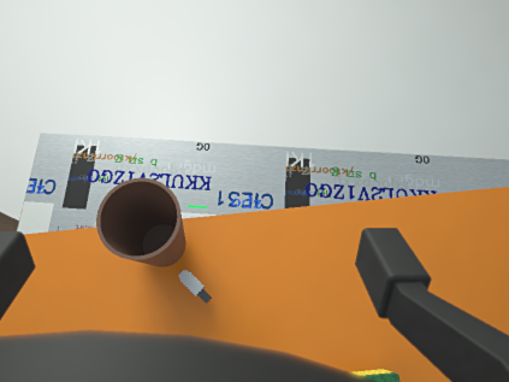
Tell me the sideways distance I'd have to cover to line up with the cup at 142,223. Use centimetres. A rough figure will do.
Estimate: 7 cm left.
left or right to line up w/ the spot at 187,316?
Pretty sure it's left.
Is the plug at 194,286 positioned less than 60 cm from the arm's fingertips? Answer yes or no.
yes
